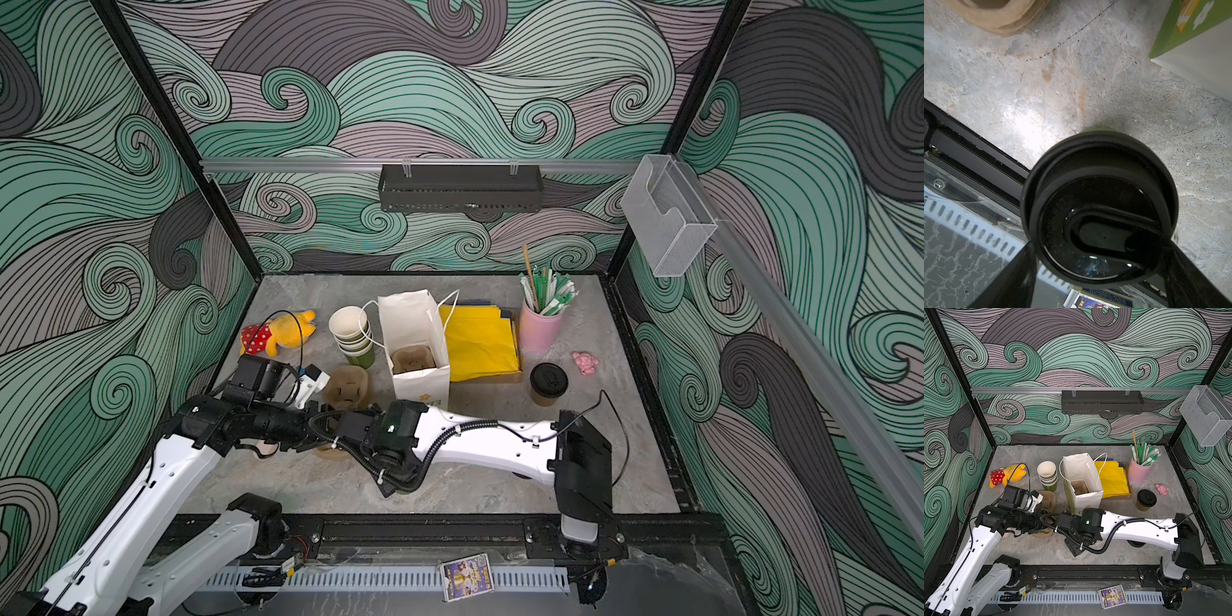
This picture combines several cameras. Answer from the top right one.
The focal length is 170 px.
- Along the viewing direction, how far away is the spot at pixel (x=926, y=166)? Answer in a sentence.
- The spot at pixel (x=926, y=166) is at a depth of 0.224 m.
- Estimate the camera's range to the black sip lid at (x=1099, y=208). Answer in a sentence.
- From the viewpoint of this photo, the black sip lid at (x=1099, y=208) is 0.080 m away.
- whats closer to the camera the spot at pixel (x=1075, y=222) or the spot at pixel (x=1029, y=116)
Answer in a sentence.
- Comparing the spot at pixel (x=1075, y=222) and the spot at pixel (x=1029, y=116), the smaller distance from the camera belongs to the spot at pixel (x=1075, y=222).
- depth of the spot at pixel (x=1116, y=172)
Answer in a sentence.
- The distance from the camera to the spot at pixel (x=1116, y=172) is 0.075 m.
- what is distance of the spot at pixel (x=1018, y=163) to the camera
Answer in a sentence.
- In camera coordinates, the spot at pixel (x=1018, y=163) has a depth of 0.216 m.
- At what distance from the camera does the spot at pixel (x=1076, y=130) appear? Answer in a sentence.
- The spot at pixel (x=1076, y=130) appears at a camera distance of 0.196 m.
- What's the camera depth reading for the spot at pixel (x=1114, y=148)? Answer in a sentence.
- The distance from the camera to the spot at pixel (x=1114, y=148) is 0.086 m.
- Tell me how far it is between the spot at pixel (x=1018, y=163) and the black sip lid at (x=1099, y=208). Answer in a sentence.
- The estimated distance from the black sip lid at (x=1099, y=208) to the spot at pixel (x=1018, y=163) is 0.159 m.
